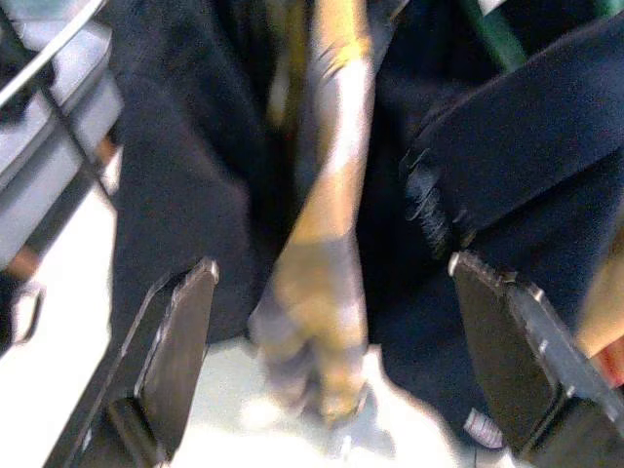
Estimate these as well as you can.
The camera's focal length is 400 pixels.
Query: Which is closest to the camera between the point at x=486, y=276 and the point at x=36, y=337? Answer in a sentence.
Result: That's the point at x=486, y=276.
Query: If I'm looking through this camera, how far away is the point at x=518, y=448 (inches)? Tell me briefly.
Result: Approximately 3.0 inches.
Query: For the point at x=97, y=450 and the point at x=11, y=338, whose distance to the camera is larger? Tell me briefly.
Result: Looks like the point at x=11, y=338.
Query: how far away is the point at x=528, y=419 from the camera in this shot
[inches] Answer in a sentence.
Result: The camera is 2.9 inches from the point at x=528, y=419.
Query: Tell me how far into the scene the point at x=345, y=66 sits, measured from the camera. [inches] Answer in a sentence.
Result: The camera is 4.8 inches from the point at x=345, y=66.
